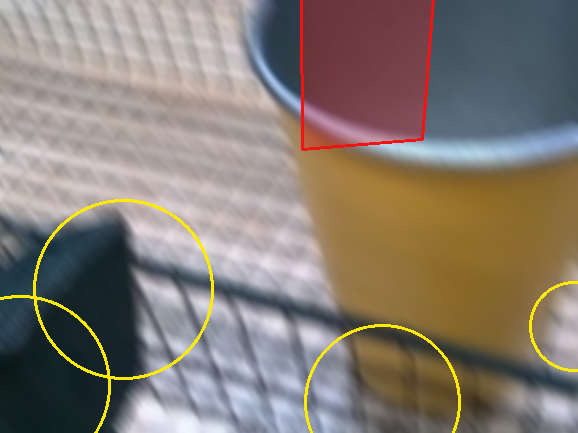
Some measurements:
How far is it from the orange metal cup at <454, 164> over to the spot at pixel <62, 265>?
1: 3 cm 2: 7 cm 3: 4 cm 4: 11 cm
2
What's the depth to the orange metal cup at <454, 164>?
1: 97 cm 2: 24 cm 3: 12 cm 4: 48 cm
3
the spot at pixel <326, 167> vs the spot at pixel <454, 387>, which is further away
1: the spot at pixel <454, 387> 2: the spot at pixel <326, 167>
1
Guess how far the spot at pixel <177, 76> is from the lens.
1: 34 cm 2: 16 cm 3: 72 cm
1
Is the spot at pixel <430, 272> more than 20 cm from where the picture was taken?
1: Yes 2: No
2
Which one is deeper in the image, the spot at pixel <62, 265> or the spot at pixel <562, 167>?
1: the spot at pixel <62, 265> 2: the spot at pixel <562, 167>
2
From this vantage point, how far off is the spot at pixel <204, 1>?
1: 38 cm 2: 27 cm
1
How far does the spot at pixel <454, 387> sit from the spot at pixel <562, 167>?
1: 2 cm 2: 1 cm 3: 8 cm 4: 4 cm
3
